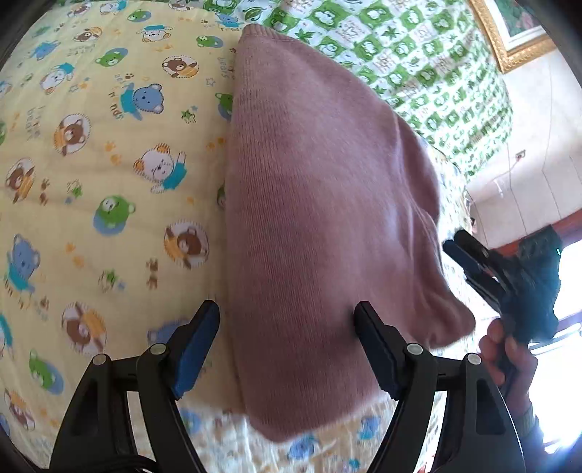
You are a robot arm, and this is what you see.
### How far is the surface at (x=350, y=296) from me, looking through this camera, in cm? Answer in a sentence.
Relative to the camera, the surface at (x=350, y=296) sits at a depth of 11.7 centimetres.

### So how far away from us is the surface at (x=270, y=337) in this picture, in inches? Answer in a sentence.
The depth of the surface at (x=270, y=337) is 4.1 inches.

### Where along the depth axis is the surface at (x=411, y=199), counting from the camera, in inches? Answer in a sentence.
The range from the camera to the surface at (x=411, y=199) is 7.6 inches.

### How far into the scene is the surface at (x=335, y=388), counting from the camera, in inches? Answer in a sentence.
The surface at (x=335, y=388) sits 3.9 inches from the camera.

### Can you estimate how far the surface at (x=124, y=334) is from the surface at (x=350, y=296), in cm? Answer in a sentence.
Taking depth into account, the surface at (x=350, y=296) and the surface at (x=124, y=334) are 13.2 centimetres apart.

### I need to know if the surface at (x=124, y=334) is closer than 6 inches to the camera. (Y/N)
Y.

